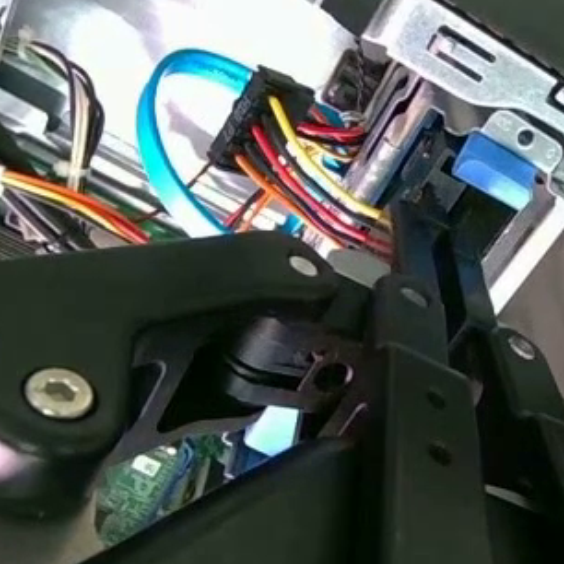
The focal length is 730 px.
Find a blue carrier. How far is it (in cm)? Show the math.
Location: (498, 166)
Opposite edges: (460, 151), (531, 189)
Size in the image = √((531 − 460)² + (189 − 151)²) = 81 px
True size ≈ 1.7 cm
Depth = focal length × true size ÷ size in the image = 730 × 1.7 ÷ 81 = 15.3 cm
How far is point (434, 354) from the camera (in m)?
0.11
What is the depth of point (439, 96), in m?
0.16
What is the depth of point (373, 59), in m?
0.27
